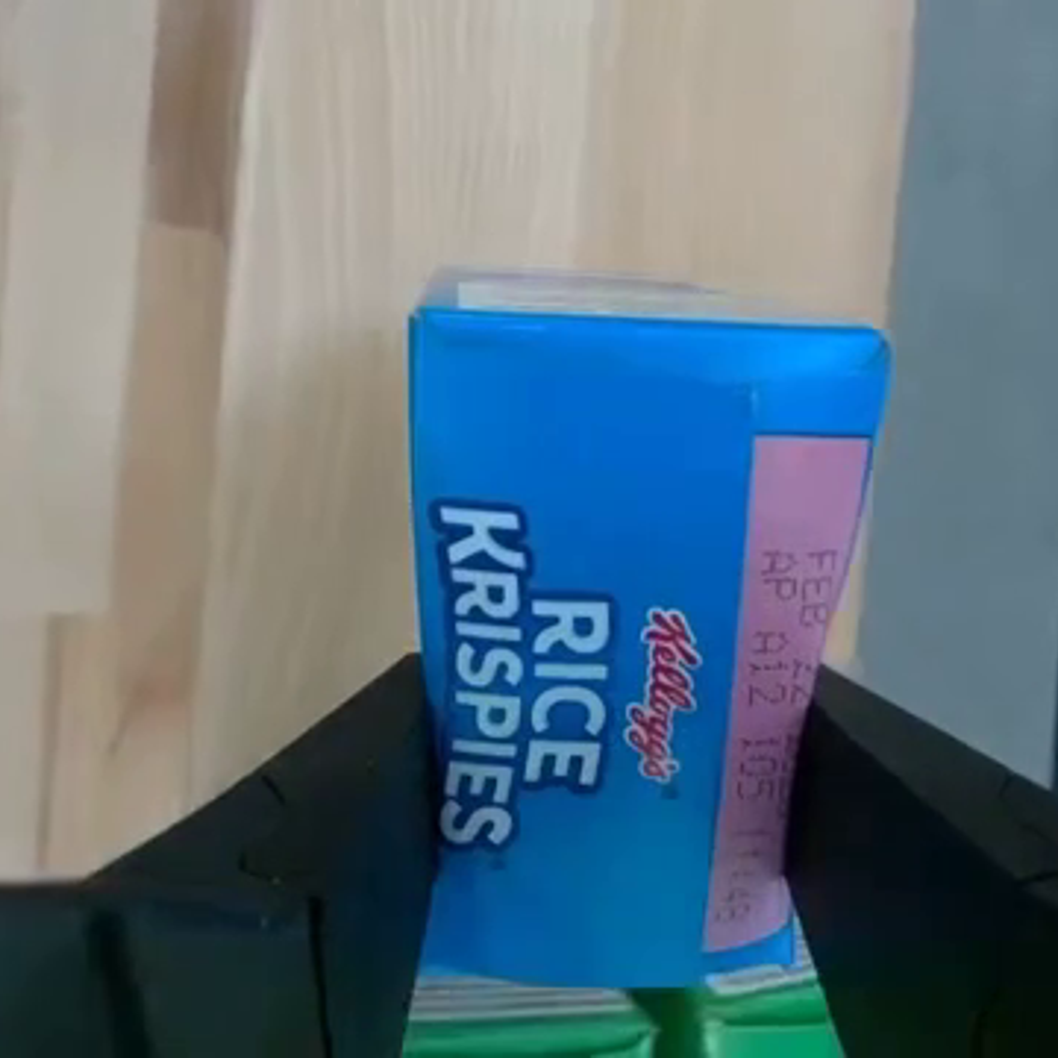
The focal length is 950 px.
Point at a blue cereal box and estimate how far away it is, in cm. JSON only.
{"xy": [639, 601], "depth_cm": 8.8}
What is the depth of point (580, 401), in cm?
8.4
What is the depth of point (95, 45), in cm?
34.5
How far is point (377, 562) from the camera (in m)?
0.243
